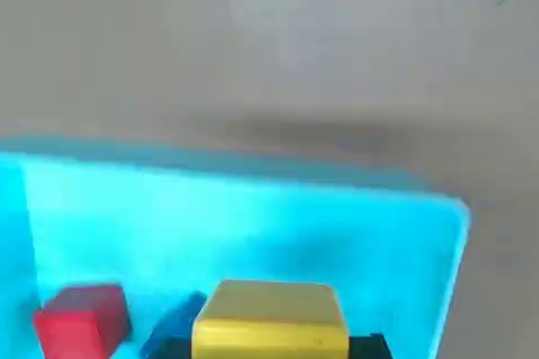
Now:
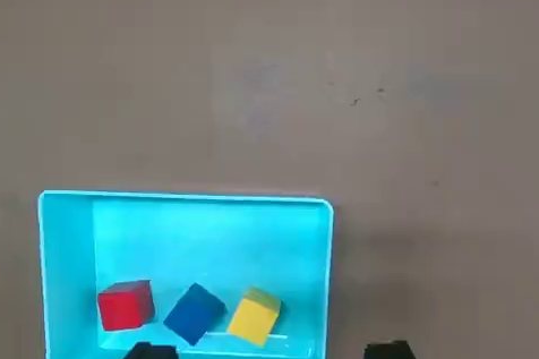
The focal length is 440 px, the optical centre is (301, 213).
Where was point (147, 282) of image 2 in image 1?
[118, 288]
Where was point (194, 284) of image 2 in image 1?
[195, 292]
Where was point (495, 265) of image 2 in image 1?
out of view
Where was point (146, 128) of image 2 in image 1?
[107, 23]
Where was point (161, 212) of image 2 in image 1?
[137, 176]
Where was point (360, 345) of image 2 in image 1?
out of view
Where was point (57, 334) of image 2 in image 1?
out of view
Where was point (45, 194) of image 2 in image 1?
out of view
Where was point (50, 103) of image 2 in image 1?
out of view
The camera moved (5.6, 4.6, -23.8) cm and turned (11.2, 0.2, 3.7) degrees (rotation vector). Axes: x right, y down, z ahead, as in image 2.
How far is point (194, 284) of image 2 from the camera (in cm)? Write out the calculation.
Match in image 1: (195, 292)
Lens distortion: small
With the camera's turn undone = (195, 292) rotated by (-11.2, -0.2, -3.7) degrees = (196, 393)
Parallax in y = 393 - 284 = 109 px
Pixels from centre = 393 - 213 = 180 px
Depth = (focal length · move down - pixels from centre · move ahead) / parallax = (440 · 4.6 - 180 · (-23.8)) / 109 = (2024 - (-4284)) / 109 = 6308 / 109 = 57.9 cm
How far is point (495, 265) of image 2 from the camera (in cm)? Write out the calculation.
Match in image 1: out of view, so can't triangulate
Depth ≈ 57.0 cm
